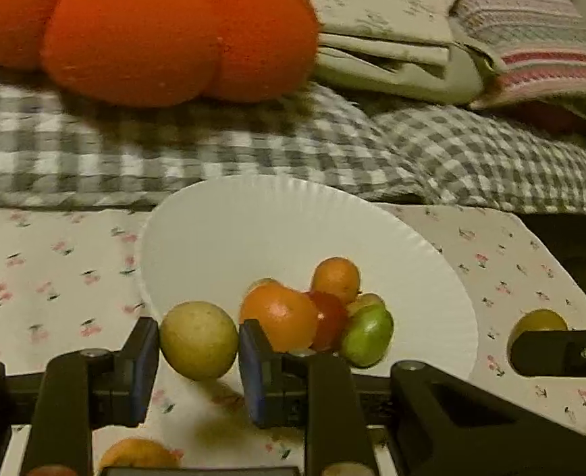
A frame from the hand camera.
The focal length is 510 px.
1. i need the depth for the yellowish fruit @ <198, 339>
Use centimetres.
15.1 centimeters
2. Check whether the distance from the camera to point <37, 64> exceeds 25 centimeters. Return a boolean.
true
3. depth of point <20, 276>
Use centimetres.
26.9 centimeters
